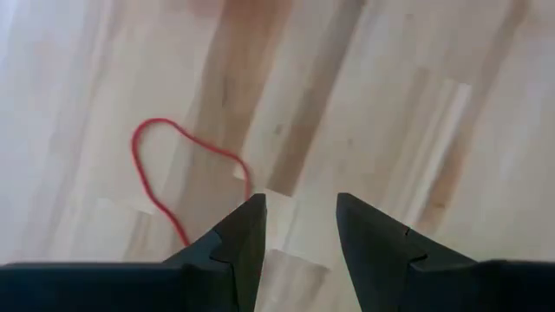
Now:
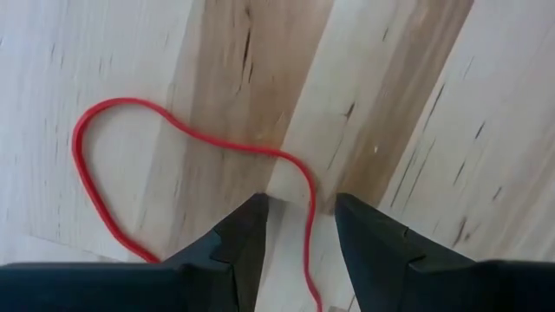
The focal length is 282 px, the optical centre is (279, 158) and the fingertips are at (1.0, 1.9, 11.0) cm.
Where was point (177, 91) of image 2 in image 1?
[188, 119]
